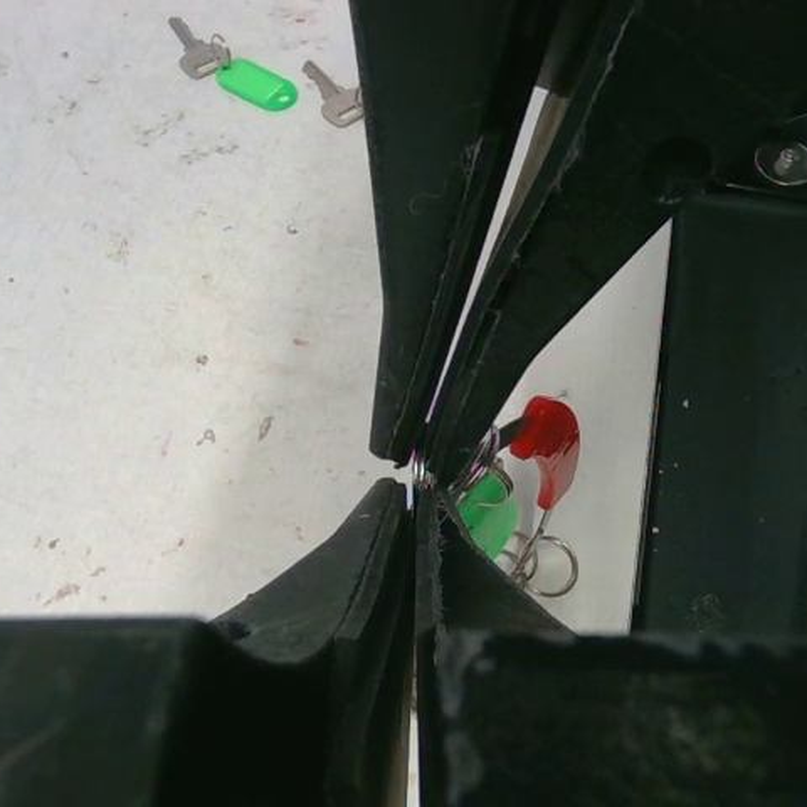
Tell me how far into the scene the green key at (263, 88) sits, measured from the camera. (in mm) roughly 384 millimetres
Estimate the straight-line distance from the gripper tips to the silver-shafted key at (342, 110). (in mm) roughly 291 millimetres
Is my end effector aligned on the green key at (263, 88) inside 50 millimetres? Reply YES or NO. NO
